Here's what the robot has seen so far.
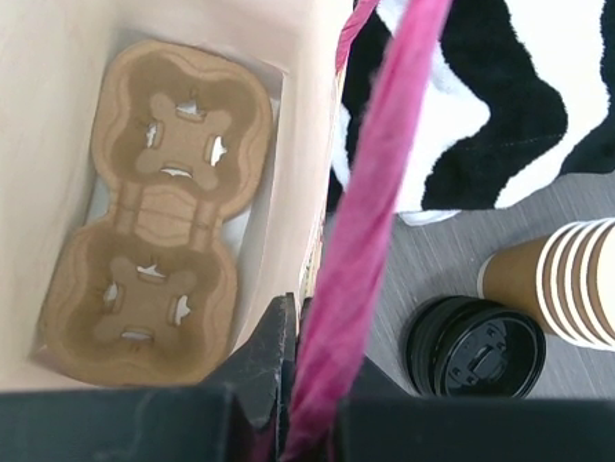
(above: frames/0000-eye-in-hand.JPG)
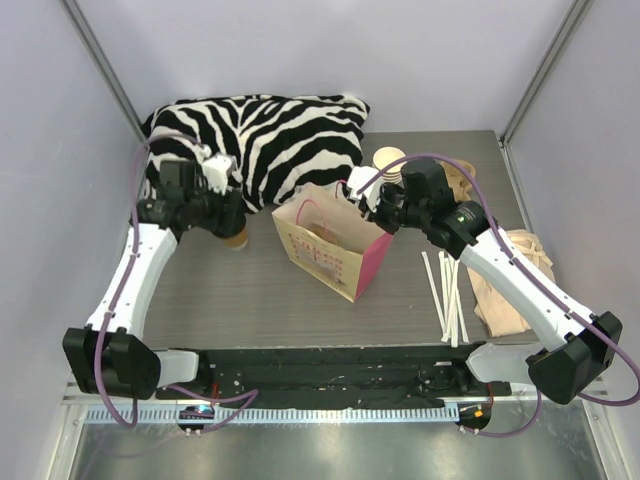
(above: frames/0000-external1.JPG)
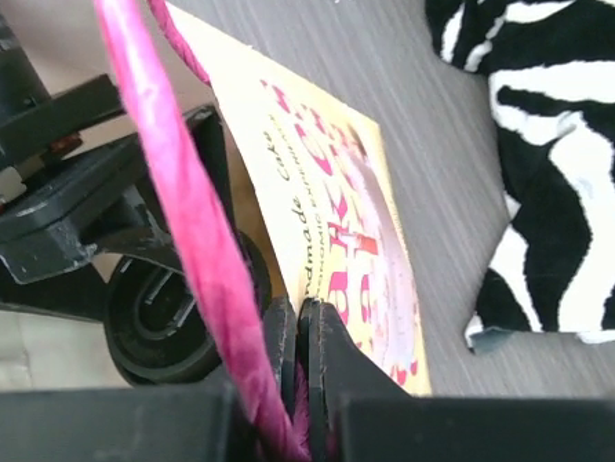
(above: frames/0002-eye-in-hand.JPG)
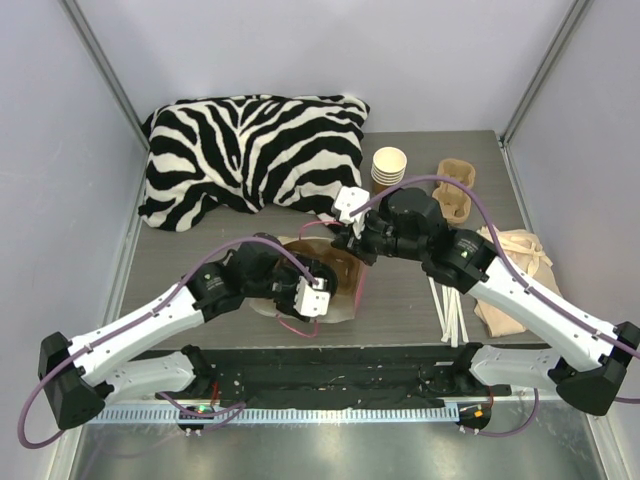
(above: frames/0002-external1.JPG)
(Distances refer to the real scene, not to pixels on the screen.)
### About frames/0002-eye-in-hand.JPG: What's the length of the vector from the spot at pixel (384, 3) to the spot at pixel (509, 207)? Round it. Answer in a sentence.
I get 24 cm.

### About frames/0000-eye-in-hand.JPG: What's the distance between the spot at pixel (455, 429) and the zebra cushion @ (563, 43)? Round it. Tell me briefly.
About 35 cm, straight-line.

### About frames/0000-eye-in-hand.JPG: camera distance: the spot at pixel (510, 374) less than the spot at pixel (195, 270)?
no

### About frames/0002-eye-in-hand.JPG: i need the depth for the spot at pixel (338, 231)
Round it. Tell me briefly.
Looks like 16 cm.

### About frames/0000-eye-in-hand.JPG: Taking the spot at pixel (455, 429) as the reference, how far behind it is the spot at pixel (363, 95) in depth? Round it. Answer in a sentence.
The spot at pixel (363, 95) is farther by 35 cm.

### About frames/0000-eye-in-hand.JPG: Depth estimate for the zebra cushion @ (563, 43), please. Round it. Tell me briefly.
Approximately 32 cm.

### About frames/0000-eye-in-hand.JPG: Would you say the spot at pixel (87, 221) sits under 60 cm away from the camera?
yes

